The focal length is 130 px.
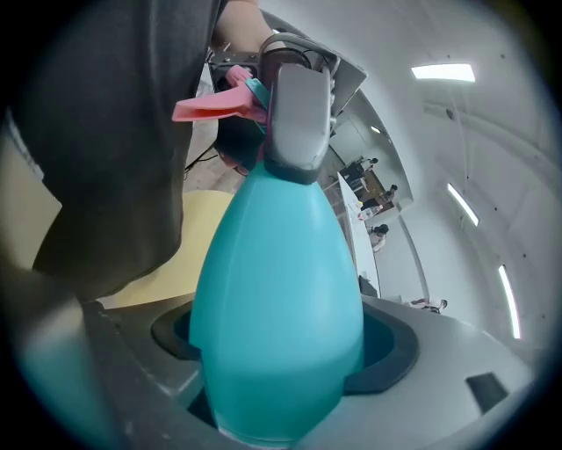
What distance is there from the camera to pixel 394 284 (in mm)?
3241

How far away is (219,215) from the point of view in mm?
447

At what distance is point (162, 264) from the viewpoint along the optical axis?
27.7 centimetres

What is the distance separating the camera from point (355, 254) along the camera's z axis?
1.041 meters

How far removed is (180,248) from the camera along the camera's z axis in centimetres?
32.6

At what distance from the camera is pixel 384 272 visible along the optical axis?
12.280ft

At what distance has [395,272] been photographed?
3.435 m

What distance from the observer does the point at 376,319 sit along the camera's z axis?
7.4cm
